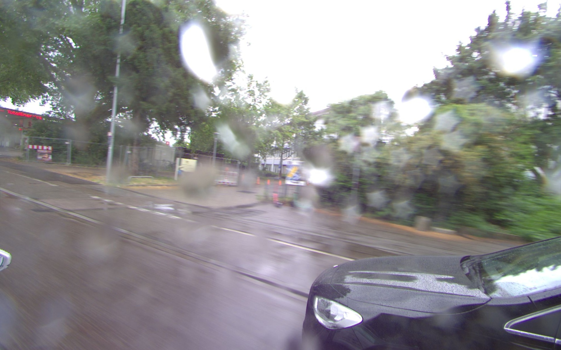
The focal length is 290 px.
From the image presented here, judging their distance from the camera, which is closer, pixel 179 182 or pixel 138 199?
pixel 138 199

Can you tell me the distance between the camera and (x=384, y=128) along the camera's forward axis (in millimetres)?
12136

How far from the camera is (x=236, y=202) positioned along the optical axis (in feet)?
43.7

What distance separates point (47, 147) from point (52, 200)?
1720 cm

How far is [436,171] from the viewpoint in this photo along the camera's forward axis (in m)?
9.47

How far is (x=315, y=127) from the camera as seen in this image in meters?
41.6

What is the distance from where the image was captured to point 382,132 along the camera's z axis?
534 inches

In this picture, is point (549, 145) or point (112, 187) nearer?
point (112, 187)

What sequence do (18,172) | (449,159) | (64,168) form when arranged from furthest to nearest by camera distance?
1. (64,168)
2. (18,172)
3. (449,159)

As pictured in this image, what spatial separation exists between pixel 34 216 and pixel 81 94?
889 inches

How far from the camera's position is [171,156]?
3911 centimetres

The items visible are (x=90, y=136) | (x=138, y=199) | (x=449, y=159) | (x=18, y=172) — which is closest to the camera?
(x=449, y=159)

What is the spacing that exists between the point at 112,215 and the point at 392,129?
33.4 feet

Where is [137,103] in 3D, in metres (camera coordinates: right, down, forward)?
(-8.49, -4.51, 16.97)

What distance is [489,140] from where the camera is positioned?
32.0 ft

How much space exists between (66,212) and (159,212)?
92.6 inches

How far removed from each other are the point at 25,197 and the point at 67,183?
15.3ft

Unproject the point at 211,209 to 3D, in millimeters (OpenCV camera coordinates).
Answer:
(-2675, 964, 10931)

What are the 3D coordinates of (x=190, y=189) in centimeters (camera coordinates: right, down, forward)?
(-548, 37, 1724)

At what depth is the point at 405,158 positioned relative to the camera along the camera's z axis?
34.0ft

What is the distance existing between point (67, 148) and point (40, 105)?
22.4 metres

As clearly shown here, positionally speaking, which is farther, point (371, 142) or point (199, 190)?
point (199, 190)

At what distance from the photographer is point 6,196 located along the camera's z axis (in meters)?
9.13
